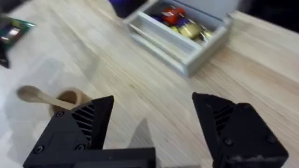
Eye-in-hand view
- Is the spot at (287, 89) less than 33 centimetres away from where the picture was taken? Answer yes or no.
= yes
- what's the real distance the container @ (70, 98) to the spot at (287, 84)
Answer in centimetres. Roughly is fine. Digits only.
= 35
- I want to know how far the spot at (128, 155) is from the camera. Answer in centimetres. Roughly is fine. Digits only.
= 10
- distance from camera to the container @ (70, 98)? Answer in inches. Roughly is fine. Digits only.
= 12
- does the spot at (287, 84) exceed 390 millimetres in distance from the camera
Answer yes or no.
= no
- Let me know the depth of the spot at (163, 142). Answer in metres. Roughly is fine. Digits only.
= 0.26
